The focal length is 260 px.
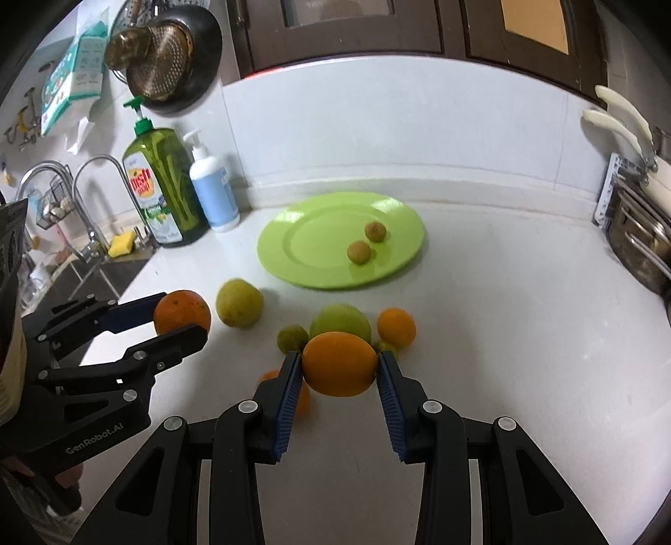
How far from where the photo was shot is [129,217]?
51.3cm

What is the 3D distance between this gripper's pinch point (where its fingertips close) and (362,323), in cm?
6.9

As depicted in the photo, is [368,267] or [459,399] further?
[368,267]

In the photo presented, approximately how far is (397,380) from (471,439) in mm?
38

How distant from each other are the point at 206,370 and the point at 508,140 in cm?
52.4

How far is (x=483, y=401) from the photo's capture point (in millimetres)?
170

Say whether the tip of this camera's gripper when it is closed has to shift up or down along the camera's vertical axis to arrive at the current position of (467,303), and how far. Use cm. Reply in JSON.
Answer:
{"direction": "up", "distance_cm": 2.1}

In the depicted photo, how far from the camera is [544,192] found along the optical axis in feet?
1.09

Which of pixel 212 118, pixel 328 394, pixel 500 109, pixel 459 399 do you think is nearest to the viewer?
pixel 328 394

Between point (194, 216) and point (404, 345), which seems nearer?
point (404, 345)

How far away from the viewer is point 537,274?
0.845ft

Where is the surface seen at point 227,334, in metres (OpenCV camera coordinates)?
(-0.118, 0.049, 0.253)

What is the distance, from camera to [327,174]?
40.9 cm

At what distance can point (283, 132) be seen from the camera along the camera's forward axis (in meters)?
0.36

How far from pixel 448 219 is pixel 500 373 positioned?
24.9cm

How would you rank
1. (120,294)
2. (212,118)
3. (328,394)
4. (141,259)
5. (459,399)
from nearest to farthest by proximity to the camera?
(328,394) < (459,399) < (212,118) < (141,259) < (120,294)

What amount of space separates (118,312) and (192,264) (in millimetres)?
257

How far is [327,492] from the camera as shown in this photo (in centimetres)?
13.9

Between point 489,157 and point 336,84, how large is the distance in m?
0.27

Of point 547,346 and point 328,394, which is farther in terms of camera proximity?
point 547,346

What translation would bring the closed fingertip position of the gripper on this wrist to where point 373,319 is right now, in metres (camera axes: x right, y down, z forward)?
(0.032, -0.006, 0.116)

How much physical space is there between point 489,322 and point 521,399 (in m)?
0.09

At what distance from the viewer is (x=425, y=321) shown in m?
0.24

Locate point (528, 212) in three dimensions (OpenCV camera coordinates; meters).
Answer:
(0.341, -0.136, 0.360)

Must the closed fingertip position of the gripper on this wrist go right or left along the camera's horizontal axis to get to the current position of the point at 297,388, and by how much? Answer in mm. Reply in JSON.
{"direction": "left", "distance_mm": 19}

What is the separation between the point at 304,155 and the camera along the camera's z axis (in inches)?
15.39

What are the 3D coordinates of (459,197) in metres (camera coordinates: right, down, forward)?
(0.203, -0.153, 0.384)
